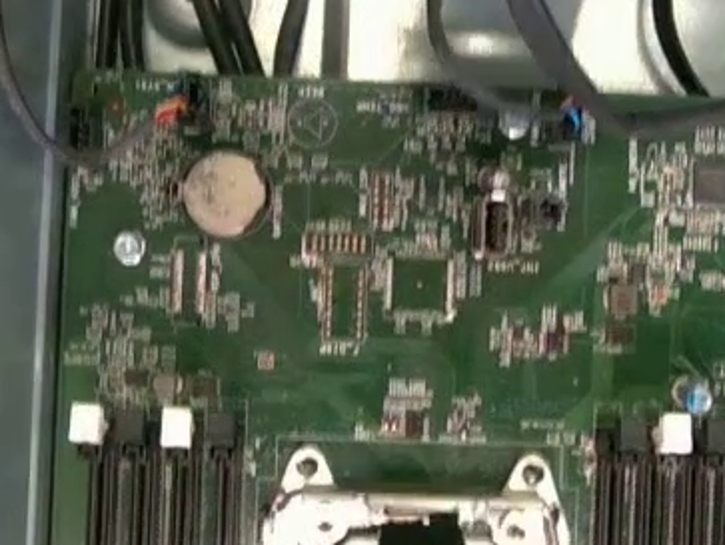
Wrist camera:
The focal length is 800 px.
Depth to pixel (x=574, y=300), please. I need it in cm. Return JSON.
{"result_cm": 19.9}
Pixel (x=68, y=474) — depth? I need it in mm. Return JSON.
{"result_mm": 197}
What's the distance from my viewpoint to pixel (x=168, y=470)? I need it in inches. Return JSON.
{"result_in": 7.7}
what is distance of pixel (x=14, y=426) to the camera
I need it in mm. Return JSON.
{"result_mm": 182}
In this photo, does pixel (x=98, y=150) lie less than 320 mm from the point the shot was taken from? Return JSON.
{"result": true}
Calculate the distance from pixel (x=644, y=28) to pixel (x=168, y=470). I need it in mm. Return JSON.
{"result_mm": 168}
